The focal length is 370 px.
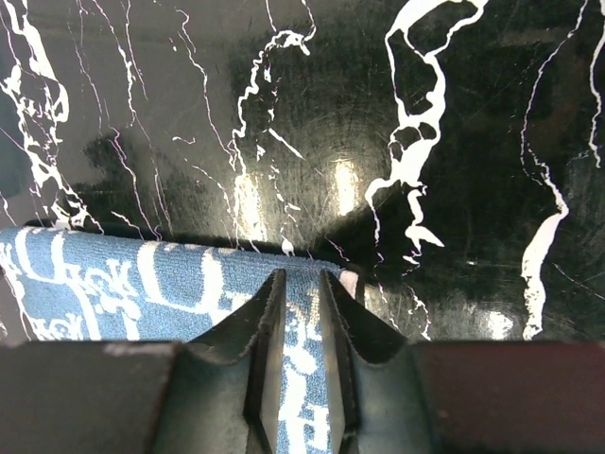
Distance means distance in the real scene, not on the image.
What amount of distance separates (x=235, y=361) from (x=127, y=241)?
0.17 m

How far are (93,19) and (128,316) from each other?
15.4 cm

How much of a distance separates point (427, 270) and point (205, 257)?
97 millimetres

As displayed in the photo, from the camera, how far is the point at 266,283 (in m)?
0.13

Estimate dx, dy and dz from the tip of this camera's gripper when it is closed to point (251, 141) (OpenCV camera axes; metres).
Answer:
(-0.020, -0.056, 0.002)

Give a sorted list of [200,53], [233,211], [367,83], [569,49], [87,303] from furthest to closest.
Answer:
[87,303] → [233,211] → [200,53] → [367,83] → [569,49]

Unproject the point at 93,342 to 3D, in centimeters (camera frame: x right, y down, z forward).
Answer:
(-2.0, 1.1, 3.5)

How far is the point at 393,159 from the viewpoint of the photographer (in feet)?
0.42

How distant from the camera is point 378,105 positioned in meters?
0.12

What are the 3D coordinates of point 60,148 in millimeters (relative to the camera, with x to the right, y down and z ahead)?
(-140, -47, 209)

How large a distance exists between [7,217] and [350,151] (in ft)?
0.87

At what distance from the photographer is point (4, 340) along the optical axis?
0.35 meters

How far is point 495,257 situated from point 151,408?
0.12 metres

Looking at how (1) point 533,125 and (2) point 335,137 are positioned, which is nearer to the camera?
(1) point 533,125

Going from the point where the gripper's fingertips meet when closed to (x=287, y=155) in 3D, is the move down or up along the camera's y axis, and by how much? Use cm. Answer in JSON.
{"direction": "up", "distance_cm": 4.9}

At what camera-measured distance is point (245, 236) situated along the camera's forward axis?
17.0 centimetres

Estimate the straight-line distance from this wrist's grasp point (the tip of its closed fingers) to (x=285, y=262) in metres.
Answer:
0.01

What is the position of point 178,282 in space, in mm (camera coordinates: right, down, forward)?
(-62, 25, 180)

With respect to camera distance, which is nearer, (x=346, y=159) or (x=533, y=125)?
(x=533, y=125)

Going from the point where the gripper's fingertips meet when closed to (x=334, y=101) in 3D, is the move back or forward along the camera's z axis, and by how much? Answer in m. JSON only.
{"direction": "back", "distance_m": 0.019}

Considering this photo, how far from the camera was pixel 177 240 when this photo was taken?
7.52 inches

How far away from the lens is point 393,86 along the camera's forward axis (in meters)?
0.12

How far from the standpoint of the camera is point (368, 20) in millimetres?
116

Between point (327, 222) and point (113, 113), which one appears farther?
point (113, 113)

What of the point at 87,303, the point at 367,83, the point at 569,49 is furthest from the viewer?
the point at 87,303

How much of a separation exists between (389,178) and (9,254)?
0.835 feet

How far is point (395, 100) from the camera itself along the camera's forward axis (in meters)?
0.12
